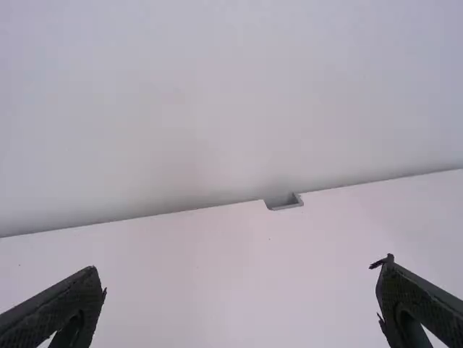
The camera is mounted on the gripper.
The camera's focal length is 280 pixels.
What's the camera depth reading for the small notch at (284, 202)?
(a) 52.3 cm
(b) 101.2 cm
(a)
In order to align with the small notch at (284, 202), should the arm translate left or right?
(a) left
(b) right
(b)
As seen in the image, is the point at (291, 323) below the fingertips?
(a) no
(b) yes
(b)
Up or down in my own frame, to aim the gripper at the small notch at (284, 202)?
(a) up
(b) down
(b)
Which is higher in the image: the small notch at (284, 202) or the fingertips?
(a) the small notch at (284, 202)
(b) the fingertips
(a)
